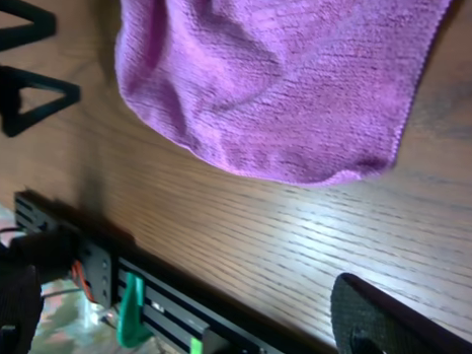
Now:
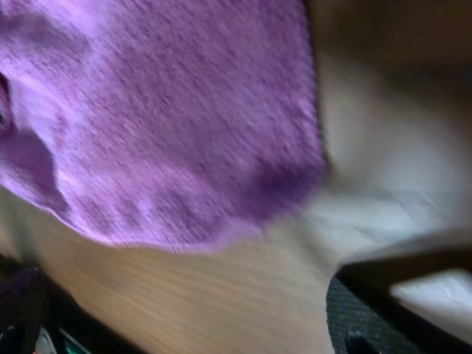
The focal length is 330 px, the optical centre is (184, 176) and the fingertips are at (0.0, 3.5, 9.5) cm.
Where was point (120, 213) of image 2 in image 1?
[256, 159]
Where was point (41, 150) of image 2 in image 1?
[176, 102]
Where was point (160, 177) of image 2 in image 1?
[293, 144]
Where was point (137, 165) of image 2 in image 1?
[285, 135]
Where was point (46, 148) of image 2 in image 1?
[179, 102]
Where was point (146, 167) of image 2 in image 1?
[289, 137]
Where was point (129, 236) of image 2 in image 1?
[256, 174]
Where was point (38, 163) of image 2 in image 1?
[174, 112]
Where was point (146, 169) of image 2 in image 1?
[288, 138]
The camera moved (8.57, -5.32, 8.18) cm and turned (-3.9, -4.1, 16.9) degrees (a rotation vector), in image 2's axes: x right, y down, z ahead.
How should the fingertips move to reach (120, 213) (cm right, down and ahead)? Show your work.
In image 1: (256, 159)
Lens distortion: small
Corrected for the turn = (256, 159) rotated by (3.9, 4.1, -16.9) degrees = (270, 112)
Shift in x = 270 − 120 = 150 px
Pixels from centre = 270 − 184 = 86 px
Depth = (focal length × move right − pixels from centre × move ahead) ÷ shift = (330 × 8.57 − 86 × 8.18) ÷ 150 = (2828.1 − 703.48) ÷ 150 = 2124.62 ÷ 150 = 14.2 cm
Right of the camera = (x − centre x) × depth ÷ focal length = (120 − 184) × 14.2 ÷ 330 = -2.8 cm
Down from the camera = (y − centre y) × depth ÷ focal length = (213 − 176) × 14.2 ÷ 330 = 1.6 cm
Offset = (right, down, depth) − fingertips = (-2.8, 1.6, 14.2) − (0.0, 3.5, 9.5) = (-2.8, -1.9, 4.7) cm
Between the fingers? no
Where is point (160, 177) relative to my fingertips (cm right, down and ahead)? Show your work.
In image 1: (293, 144)
Lens distortion: small
Corrected for the turn = (293, 144) rotated by (3.9, 4.1, -16.9) degrees = (303, 85)
Shift in x = 303 − 160 = 143 px
Pixels from centre = 303 − 184 = 119 px
Depth = (focal length × move right − pixels from centre × move ahead) ÷ shift = (330 × 8.57 − 119 × 8.18) ÷ 143 = (2828.1 − 973.42) ÷ 143 = 1854.68 ÷ 143 = 13.0 cm
Right of the camera = (x − centre x) × depth ÷ focal length = (160 − 184) × 13.0 ÷ 330 = -0.9 cm
Down from the camera = (y − centre y) × depth ÷ focal length = (177 − 176) × 13.0 ÷ 330 = 0.0 cm
Offset = (right, down, depth) − fingertips = (-0.9, 0.0, 13.0) − (0.0, 3.5, 9.5) = (-0.9, -3.5, 3.5) cm
Between the fingers? no
